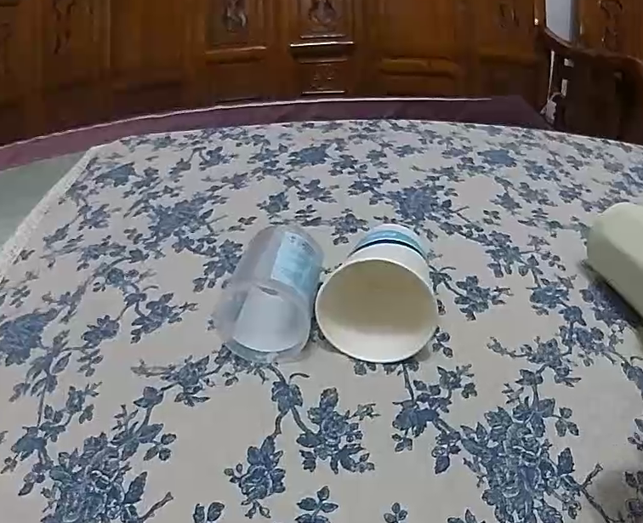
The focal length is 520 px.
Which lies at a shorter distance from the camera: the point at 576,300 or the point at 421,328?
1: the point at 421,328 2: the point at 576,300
1: the point at 421,328
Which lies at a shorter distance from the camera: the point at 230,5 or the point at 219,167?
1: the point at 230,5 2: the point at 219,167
2: the point at 219,167
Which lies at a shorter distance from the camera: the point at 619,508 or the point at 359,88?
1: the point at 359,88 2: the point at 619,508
2: the point at 619,508
